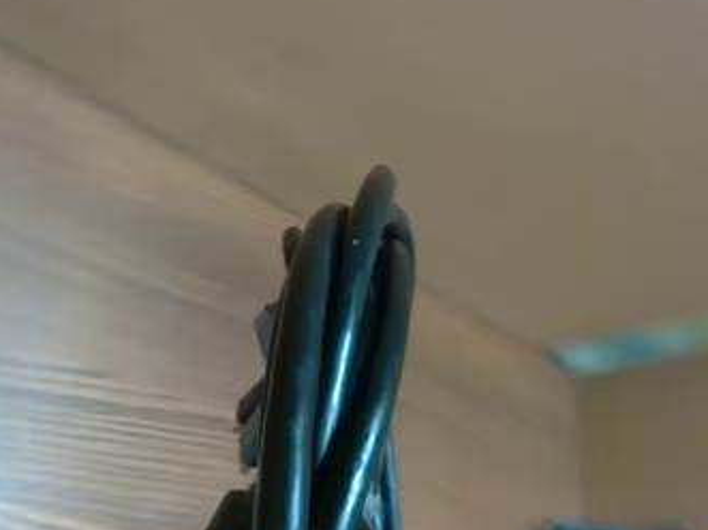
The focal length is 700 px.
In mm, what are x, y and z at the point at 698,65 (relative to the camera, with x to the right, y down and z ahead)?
(285, -166, 602)

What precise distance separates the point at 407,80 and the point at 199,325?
29.8cm

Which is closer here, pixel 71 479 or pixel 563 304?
pixel 71 479

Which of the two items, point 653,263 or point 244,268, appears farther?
point 653,263

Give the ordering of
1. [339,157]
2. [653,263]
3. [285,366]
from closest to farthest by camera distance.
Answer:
[285,366] → [339,157] → [653,263]

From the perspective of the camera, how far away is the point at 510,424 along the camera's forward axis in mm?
984

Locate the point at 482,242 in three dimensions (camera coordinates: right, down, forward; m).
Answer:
(0.152, -0.026, 0.847)

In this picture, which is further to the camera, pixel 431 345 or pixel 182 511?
pixel 431 345

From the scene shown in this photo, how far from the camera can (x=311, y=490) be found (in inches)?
3.06

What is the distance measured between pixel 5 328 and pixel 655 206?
652 millimetres

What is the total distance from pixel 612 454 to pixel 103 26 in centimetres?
90.0

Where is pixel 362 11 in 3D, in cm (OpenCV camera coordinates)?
(0.6, -20.4, 56.9)

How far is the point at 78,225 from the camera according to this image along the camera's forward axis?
1.966 feet

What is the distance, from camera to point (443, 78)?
0.63m

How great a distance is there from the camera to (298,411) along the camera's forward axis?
0.264 ft

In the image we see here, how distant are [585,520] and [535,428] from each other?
15.9 cm

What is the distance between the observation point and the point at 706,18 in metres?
0.56

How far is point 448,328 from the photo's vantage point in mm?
950

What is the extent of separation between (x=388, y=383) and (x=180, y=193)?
0.64m

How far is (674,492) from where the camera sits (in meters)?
0.97

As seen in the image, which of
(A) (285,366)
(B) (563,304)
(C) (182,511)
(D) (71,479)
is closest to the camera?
(A) (285,366)

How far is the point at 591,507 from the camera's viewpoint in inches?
40.96

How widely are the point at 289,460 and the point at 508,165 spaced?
0.68m
